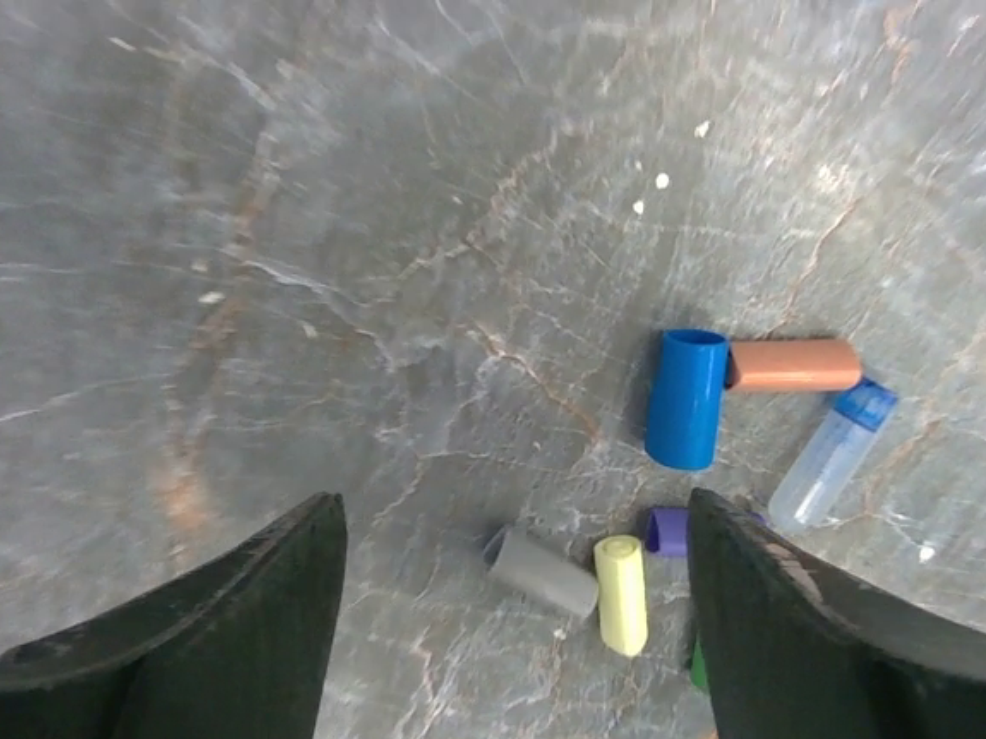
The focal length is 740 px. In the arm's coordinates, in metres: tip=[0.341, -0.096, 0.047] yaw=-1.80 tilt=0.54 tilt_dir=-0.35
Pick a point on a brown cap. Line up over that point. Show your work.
Brown cap: pixel (772, 364)
Where the gripper would land: (505, 441)
Gap right in the picture: about 0.063 m
Gap up in the picture: about 0.020 m
Picture right, in the arm's axes = (cos(yaw), sin(yaw)) = (cos(-1.80), sin(-1.80)) = (-0.227, -0.974)
Picture up, in the arm's axes = (-sin(yaw), cos(yaw)) = (0.974, -0.227)
Move = gap right * picture right + gap up * picture up = 0.063 * (-0.227, -0.974) + 0.020 * (0.974, -0.227) = (0.005, -0.066) m
Target = tip + move = (0.341, -0.096) + (0.005, -0.066) = (0.346, -0.162) m
Distance to move = sqrt(0.005^2 + (-0.066)^2) = 0.066 m
Lined up already (within 0.02 m)? 0.066 >= 0.02, so no
